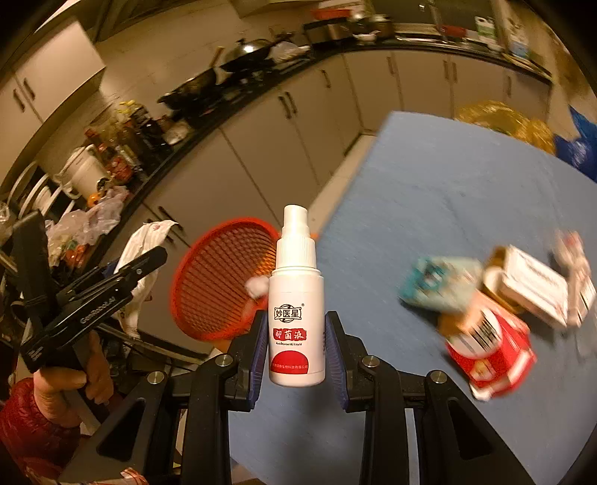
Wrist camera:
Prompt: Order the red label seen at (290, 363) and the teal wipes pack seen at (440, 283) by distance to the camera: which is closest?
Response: the red label

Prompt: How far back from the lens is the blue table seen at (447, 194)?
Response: It's about 0.265 m away.

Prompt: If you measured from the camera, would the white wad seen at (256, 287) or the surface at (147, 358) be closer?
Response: The white wad seen at (256, 287), by the look of it.

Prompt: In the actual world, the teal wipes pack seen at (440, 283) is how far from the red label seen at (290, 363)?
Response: They're about 0.162 m apart.

